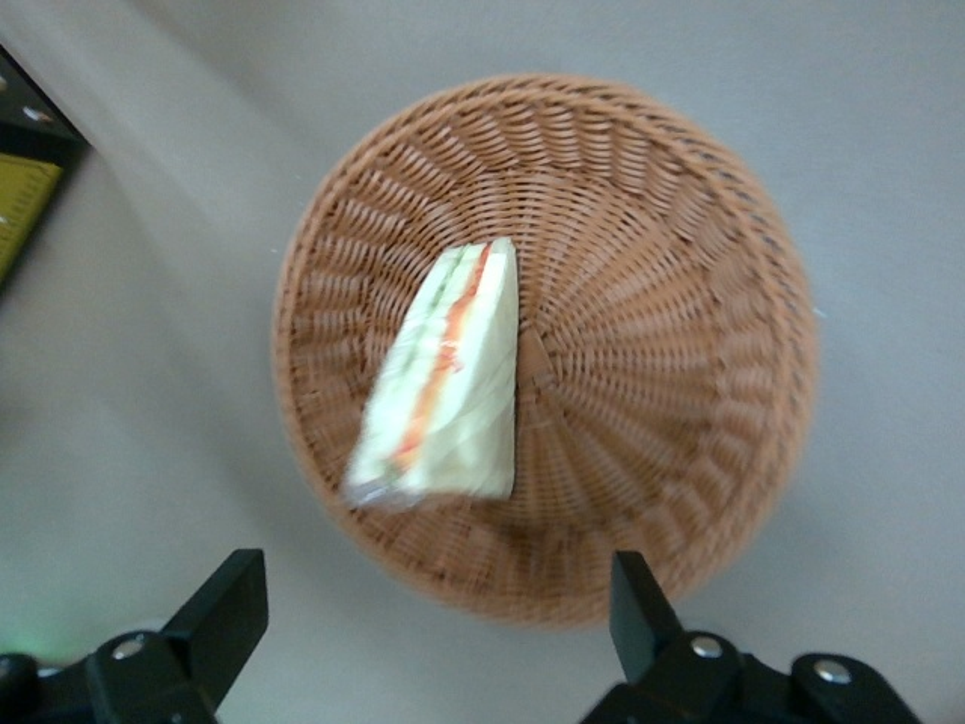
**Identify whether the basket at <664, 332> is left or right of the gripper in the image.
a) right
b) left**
a

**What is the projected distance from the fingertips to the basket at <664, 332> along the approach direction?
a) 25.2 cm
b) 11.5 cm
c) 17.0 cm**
c

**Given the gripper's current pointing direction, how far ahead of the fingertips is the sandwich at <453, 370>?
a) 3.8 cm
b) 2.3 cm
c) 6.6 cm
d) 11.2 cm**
d

